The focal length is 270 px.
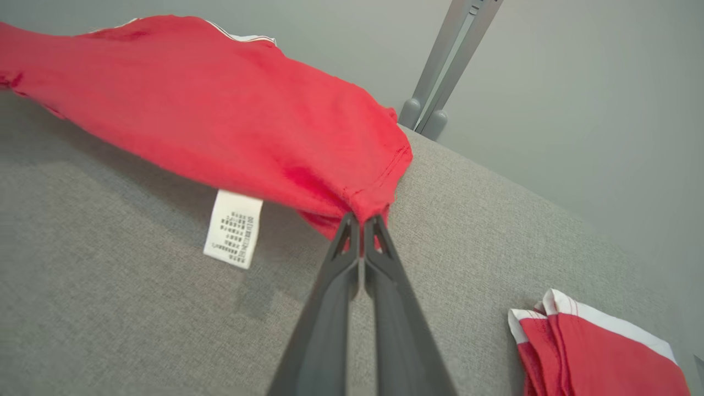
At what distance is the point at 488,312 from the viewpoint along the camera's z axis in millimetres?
227

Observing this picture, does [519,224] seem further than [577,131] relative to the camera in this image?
No

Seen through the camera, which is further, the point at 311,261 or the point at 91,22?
the point at 91,22

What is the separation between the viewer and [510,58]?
49.7 cm

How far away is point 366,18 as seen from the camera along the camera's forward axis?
56.3cm

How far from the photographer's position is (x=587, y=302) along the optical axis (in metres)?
0.259

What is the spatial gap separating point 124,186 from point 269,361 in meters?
0.181

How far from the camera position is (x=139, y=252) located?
0.633 feet

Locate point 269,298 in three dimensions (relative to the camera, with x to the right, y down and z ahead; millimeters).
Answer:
(-58, 73, 194)

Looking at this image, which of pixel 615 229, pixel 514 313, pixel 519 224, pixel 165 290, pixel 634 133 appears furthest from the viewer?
pixel 615 229

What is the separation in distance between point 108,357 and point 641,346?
38.0 cm

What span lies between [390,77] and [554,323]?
1.875 feet

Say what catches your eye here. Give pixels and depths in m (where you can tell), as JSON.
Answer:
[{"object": "red hem", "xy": [368, 207]}, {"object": "folded shirt", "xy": [600, 352], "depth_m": 0.184}]

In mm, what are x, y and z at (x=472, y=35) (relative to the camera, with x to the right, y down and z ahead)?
(230, -305, 502)

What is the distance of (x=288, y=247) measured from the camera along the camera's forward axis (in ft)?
0.717

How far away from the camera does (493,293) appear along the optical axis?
0.782ft

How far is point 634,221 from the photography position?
57.8 centimetres

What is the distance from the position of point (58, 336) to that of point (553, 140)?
0.753 m
